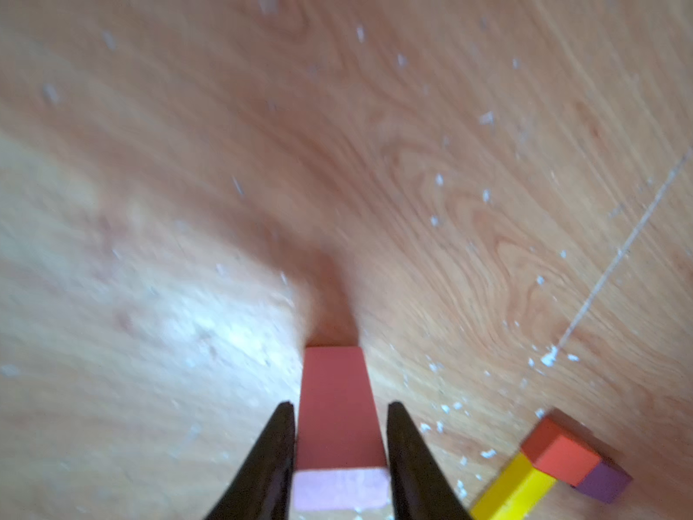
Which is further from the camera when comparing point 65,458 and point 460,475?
point 460,475

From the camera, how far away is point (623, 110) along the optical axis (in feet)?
0.484

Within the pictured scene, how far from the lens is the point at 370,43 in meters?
0.108

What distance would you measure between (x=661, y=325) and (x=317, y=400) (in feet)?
0.841

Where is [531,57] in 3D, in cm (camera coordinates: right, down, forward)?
(8.0, -8.2, 12.6)

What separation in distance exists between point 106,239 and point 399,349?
0.453 feet

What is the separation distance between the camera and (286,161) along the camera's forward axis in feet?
0.370

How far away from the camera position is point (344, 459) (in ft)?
0.286

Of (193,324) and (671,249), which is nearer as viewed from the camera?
(193,324)

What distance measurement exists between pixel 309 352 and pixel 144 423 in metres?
0.080

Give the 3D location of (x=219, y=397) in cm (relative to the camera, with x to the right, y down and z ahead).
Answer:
(-6.0, 6.1, 13.8)

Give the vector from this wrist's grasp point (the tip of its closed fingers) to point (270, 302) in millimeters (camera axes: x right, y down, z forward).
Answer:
(-32, -30, 33)

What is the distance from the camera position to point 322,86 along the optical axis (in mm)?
108

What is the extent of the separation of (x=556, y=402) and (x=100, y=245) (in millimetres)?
278

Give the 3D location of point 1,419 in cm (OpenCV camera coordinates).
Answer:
(-13.9, 6.0, 11.5)

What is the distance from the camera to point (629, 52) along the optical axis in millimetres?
138

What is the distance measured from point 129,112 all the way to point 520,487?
29.4 cm

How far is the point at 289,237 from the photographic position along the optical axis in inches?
4.84

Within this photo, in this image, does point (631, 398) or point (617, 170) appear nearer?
point (617, 170)

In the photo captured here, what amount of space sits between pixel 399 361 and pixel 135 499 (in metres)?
0.147

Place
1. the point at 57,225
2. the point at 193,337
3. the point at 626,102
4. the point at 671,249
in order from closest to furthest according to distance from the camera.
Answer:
the point at 57,225 < the point at 193,337 < the point at 626,102 < the point at 671,249

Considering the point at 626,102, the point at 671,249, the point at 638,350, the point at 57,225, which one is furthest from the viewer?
the point at 638,350

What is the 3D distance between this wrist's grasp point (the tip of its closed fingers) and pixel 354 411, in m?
0.011

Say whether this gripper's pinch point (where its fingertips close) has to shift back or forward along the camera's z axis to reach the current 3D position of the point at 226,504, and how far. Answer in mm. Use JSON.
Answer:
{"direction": "back", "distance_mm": 37}

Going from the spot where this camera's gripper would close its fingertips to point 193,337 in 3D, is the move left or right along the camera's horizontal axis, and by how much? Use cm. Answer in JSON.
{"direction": "left", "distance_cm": 6.4}

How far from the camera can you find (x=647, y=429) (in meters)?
0.257

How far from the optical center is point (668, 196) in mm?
175
